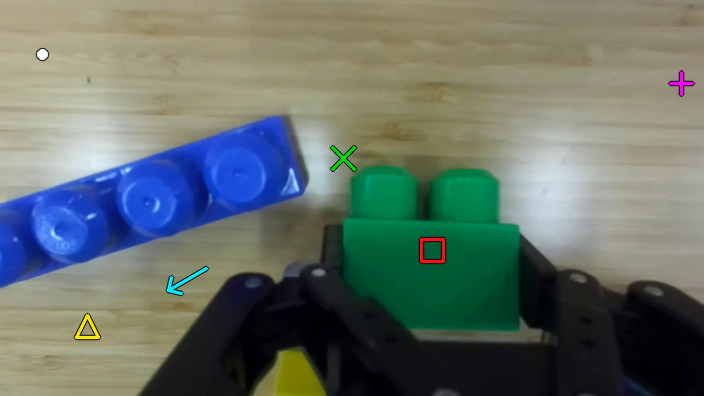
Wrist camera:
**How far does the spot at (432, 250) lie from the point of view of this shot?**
14.2 centimeters

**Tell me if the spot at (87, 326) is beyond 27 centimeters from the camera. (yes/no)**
no

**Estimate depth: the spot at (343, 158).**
17.1 centimeters

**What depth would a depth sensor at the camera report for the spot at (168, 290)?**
18.4 centimeters

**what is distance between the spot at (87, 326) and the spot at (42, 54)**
12.0 centimeters

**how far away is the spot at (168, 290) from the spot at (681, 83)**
23.7 centimeters

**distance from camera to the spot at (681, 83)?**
16.7 centimeters

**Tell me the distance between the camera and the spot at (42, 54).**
16.0 centimeters

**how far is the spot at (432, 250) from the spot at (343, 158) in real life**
5.6 centimeters

